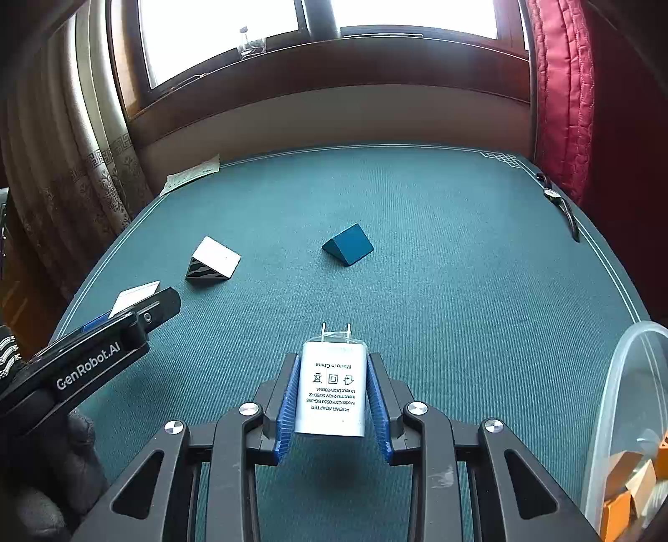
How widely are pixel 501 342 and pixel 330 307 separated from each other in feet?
0.406

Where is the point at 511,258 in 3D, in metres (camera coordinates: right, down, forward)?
(0.159, -0.032, 0.193)

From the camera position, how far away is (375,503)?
97 mm

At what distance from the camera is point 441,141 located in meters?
0.439

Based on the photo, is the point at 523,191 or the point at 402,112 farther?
the point at 402,112

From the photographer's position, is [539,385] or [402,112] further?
[402,112]

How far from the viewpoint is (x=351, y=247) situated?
0.693ft

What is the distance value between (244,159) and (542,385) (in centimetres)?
58.7

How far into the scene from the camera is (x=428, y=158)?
1.165 feet

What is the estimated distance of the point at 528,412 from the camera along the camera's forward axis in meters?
0.110

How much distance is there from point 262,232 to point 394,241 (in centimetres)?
13.8

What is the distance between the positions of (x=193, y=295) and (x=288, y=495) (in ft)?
0.605

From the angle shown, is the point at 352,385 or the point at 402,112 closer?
the point at 352,385

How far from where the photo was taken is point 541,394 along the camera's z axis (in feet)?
0.376

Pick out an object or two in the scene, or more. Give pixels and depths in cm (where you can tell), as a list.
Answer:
- white power adapter (331, 394): 9.8 cm
- wristwatch (560, 204)
- red curtain (564, 96)
- clear plastic container (626, 417)
- blue triangular block (349, 244): 21.1 cm

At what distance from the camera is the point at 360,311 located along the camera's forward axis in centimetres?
17.9

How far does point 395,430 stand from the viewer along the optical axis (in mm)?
70

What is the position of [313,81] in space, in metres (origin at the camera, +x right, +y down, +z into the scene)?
(-0.046, -0.429, 0.388)
